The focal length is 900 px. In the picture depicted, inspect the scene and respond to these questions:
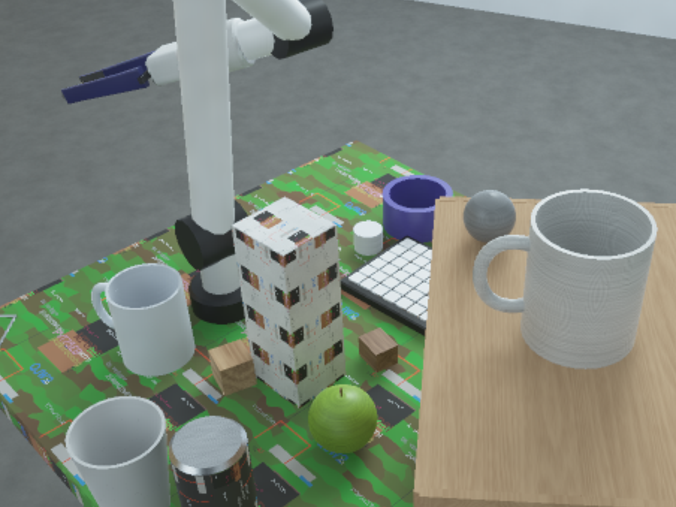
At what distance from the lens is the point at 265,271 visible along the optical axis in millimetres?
867

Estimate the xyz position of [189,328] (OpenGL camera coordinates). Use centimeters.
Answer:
(-16.5, -8.4, -100.9)

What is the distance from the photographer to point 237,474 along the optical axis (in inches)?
29.48

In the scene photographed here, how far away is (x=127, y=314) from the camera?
95.2 cm

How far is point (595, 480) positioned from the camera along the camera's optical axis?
0.52m

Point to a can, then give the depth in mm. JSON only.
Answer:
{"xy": [216, 486], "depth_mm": 742}

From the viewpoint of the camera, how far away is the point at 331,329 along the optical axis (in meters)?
0.93

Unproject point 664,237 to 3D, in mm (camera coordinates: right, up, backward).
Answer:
(268, 13, -721)

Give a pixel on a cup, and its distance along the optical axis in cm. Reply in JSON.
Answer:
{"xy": [115, 441], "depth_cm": 84.8}

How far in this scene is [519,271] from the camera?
694mm

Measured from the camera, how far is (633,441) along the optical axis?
54.7 cm

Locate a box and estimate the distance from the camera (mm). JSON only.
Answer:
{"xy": [292, 298], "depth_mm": 865}

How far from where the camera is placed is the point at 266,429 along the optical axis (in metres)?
0.93

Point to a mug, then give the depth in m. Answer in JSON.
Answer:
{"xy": [153, 328], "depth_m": 0.964}
